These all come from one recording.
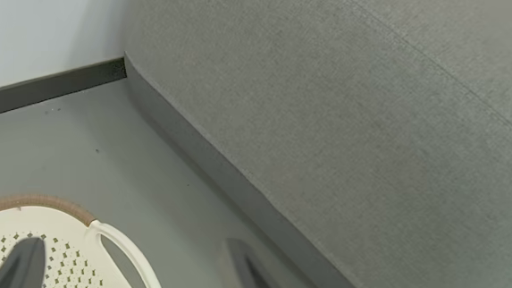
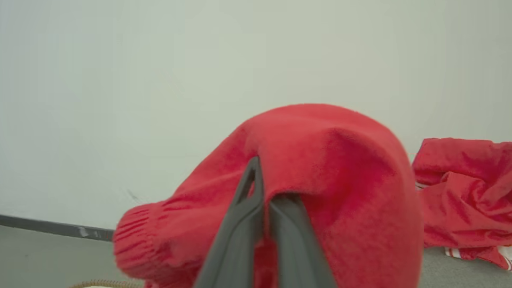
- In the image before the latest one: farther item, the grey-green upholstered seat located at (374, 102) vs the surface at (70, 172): the surface at (70, 172)
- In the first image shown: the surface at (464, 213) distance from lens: 16.8 inches
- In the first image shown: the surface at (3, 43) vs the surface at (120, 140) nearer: the surface at (3, 43)
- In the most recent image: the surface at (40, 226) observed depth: 31.5 inches
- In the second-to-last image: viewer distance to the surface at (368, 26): 17.4 inches
